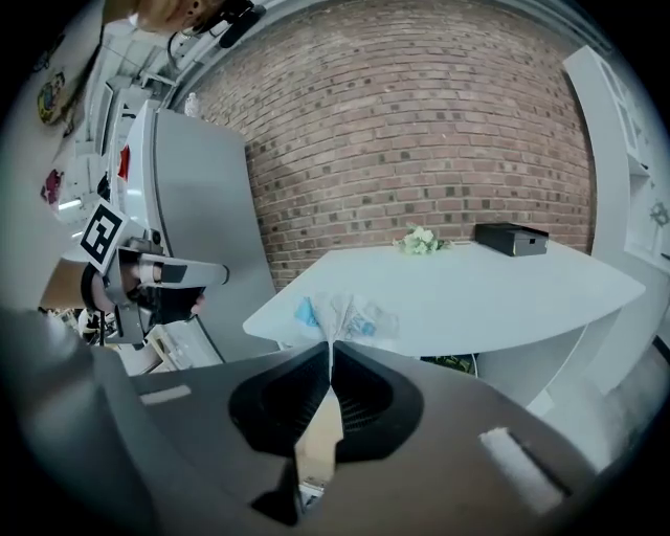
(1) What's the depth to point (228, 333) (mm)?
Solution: Around 605 mm
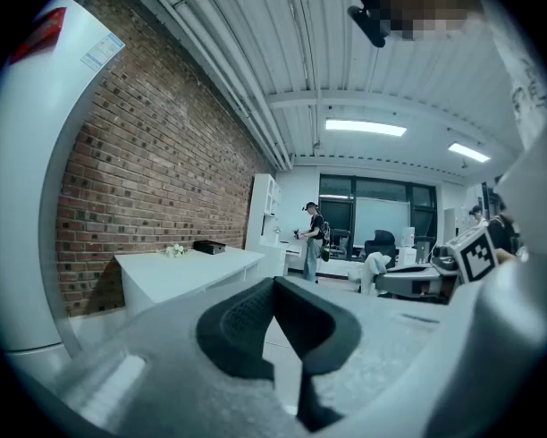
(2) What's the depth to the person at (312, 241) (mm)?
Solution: Around 2415 mm
